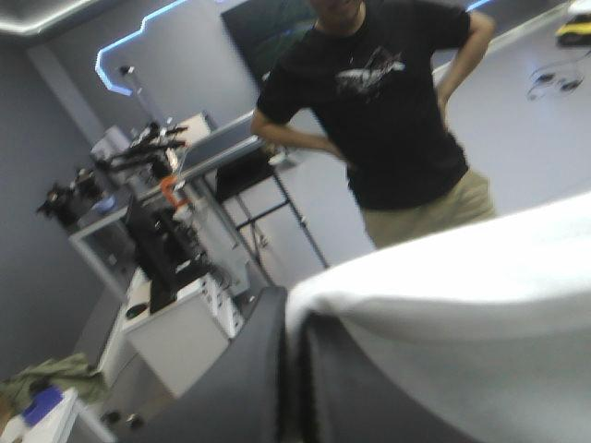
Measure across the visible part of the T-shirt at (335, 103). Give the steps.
Physical span ~ 49.1 cm
Edge pixels: (258, 102), (437, 105)
Span in pixels = sqrt((437 - 258)**2 + (105 - 102)**2) = 179 px
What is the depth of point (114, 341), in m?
3.59
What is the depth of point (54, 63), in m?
4.93
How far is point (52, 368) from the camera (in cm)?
223.7
